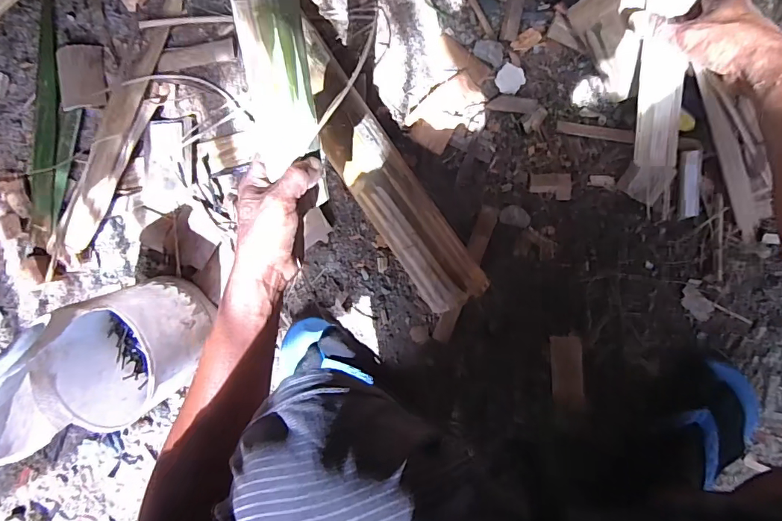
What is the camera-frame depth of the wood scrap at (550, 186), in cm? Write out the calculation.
Edges: (529, 187), (571, 187)
Actual size across the line of sight ≈ 5.1 cm
Size in the image = 571 − 529 = 42 px
Focal length ≈ 450 px
Depth = focal length × actual size ÷ size in the image = 450 × 5.1 ÷ 42 = 54.6 cm
